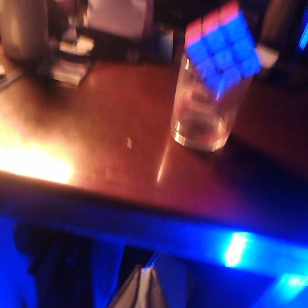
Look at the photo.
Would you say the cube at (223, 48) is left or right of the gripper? The answer is right.
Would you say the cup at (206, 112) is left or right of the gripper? The answer is right.
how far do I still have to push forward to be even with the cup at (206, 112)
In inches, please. Close to 9.1 inches.
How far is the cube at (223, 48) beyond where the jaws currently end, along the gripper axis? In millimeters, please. I'd say 228 millimeters.
